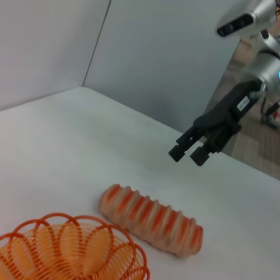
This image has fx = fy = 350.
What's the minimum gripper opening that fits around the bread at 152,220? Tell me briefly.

5.2cm or so.

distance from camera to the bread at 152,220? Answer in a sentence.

I'd estimate 44.1cm.

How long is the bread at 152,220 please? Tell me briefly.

Roughly 14.0cm at its longest.

